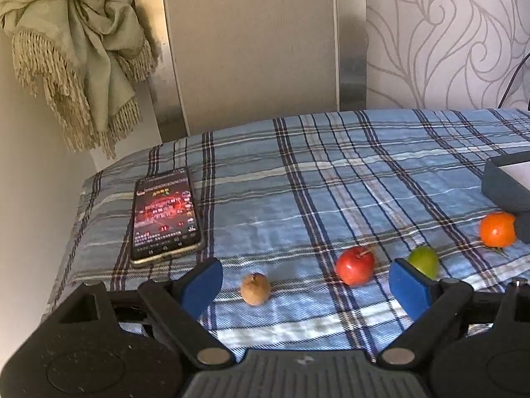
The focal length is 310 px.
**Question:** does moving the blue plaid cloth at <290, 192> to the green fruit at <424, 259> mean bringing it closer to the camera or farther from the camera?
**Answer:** closer

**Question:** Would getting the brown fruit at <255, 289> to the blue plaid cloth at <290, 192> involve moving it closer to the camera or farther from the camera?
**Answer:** farther

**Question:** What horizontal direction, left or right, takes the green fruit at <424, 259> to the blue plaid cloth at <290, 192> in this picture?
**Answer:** left

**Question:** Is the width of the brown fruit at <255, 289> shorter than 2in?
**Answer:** yep

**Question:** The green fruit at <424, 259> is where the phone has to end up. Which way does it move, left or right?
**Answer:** right

